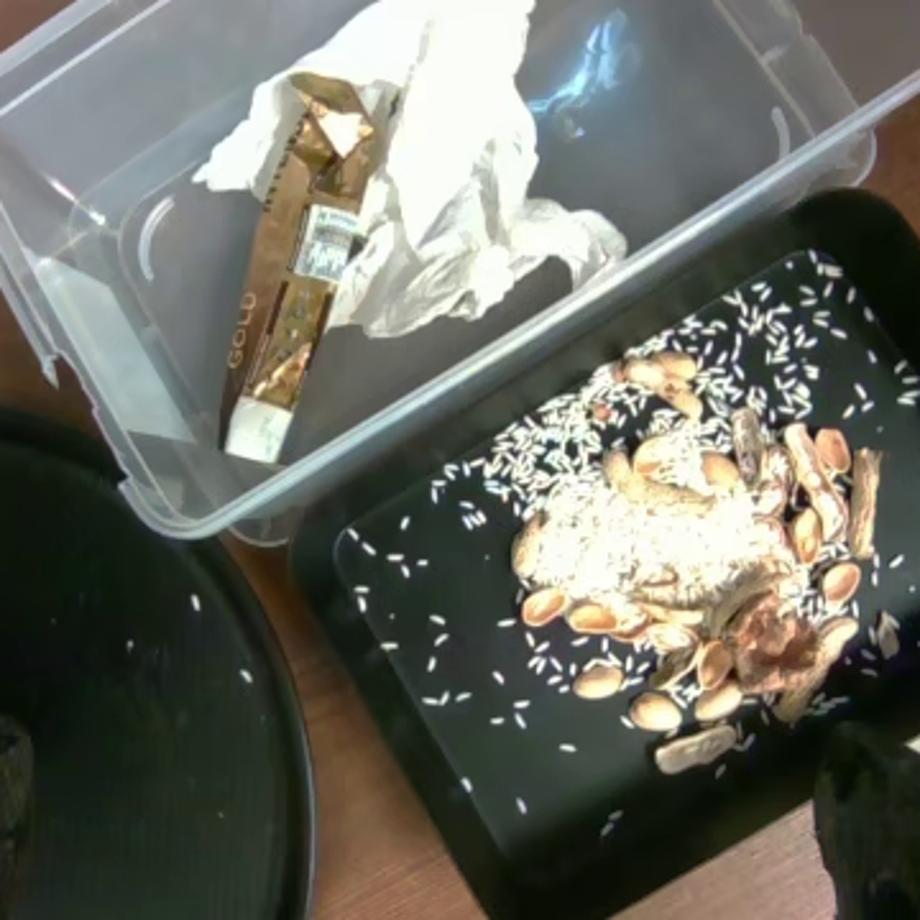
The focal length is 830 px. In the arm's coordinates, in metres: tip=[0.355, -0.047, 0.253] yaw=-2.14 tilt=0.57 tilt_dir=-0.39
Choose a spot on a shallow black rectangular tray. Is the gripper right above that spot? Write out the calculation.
Shallow black rectangular tray: at (571, 829)
Where the gripper would land: (490, 621)
Offset right in the image ≈ 0.033 m
Offset up in the image ≈ -0.083 m
Image right, in the arm's axes = (cos(yaw), sin(yaw)) = (cos(-2.14), sin(-2.14)) = (-0.539, -0.842)
Image up, in the arm's axes = (-sin(yaw), cos(yaw)) = (0.842, -0.539)
Move = offset right × image right + offset up × image up = 0.033 × (-0.539, -0.842) + (-0.083) × (0.842, -0.539) = (-0.088, 0.017) m
Goal = tip + move = (0.355, -0.047) + (-0.088, 0.017) = (0.267, -0.030) m
Distance to move = √((-0.088)² + 0.017²) = 0.090 m
Lined up (within 0.02 m)? 0.090 ≥ 0.02, so no
